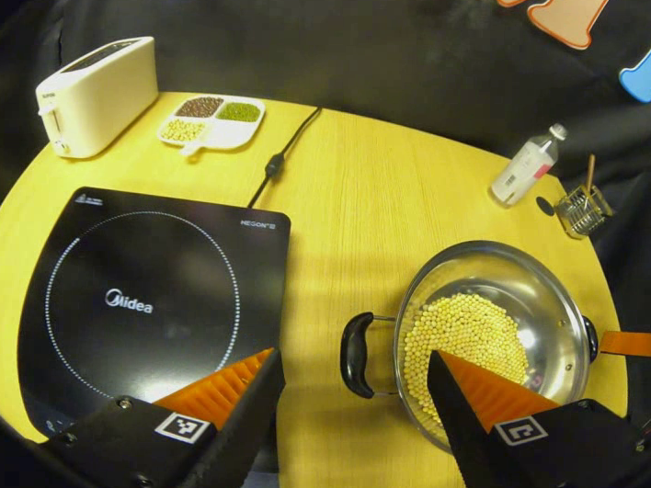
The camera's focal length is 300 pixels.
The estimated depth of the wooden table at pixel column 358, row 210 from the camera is 37.5 centimetres.
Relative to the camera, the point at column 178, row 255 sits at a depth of 24.3 centimetres.
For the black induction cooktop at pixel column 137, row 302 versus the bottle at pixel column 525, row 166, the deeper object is the bottle.
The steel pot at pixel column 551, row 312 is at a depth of 27.7 centimetres.
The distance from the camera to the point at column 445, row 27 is 30.4 centimetres.
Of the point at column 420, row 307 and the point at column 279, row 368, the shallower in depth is the point at column 279, row 368.
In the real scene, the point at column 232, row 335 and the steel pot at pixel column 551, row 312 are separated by 35.7 centimetres, point to point.
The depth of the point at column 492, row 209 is 42.8 centimetres.
